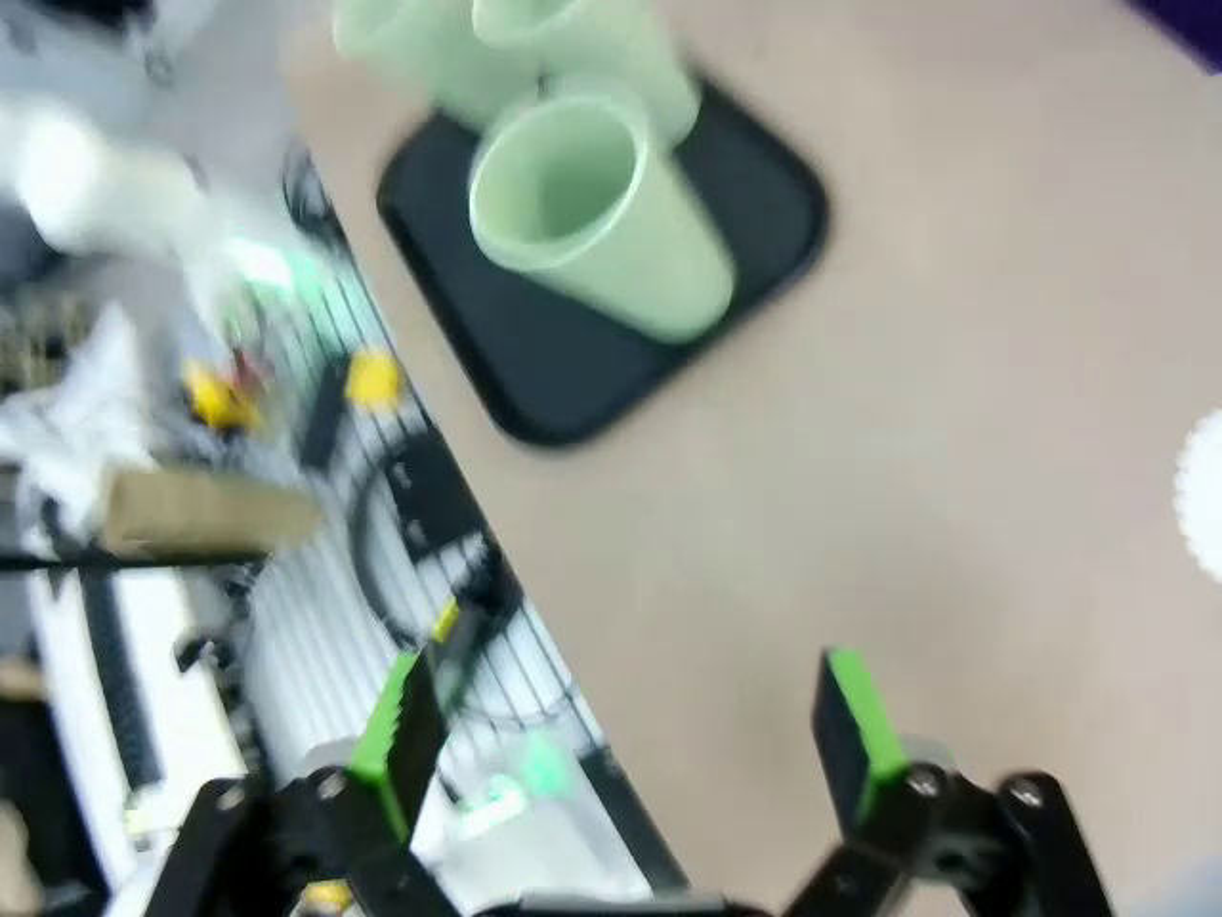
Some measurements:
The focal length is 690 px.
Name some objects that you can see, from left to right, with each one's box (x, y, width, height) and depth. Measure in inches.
1. yellow plastic object: [183, 363, 79, 69], 29.6 in
2. white wire rack: [244, 262, 357, 516], 28.3 in
3. light green cup: [332, 0, 206, 130], 15.0 in
4. yellow plastic object: [346, 350, 57, 59], 27.3 in
5. black tray: [378, 82, 451, 365], 17.6 in
6. yellow plastic object: [432, 598, 28, 46], 23.4 in
7. light green cup: [470, 92, 265, 252], 13.3 in
8. light green cup: [474, 0, 227, 145], 12.8 in

